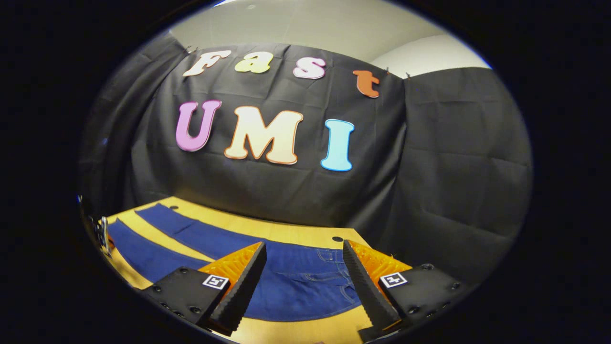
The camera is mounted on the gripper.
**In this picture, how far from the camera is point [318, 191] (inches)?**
28.7

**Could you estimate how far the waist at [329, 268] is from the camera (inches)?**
16.7

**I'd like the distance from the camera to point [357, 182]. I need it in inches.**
30.1

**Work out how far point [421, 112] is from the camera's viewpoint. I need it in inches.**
27.6

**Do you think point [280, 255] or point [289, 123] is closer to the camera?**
point [280, 255]

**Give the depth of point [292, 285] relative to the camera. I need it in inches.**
12.4

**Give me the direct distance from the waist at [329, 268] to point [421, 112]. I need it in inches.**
43.6

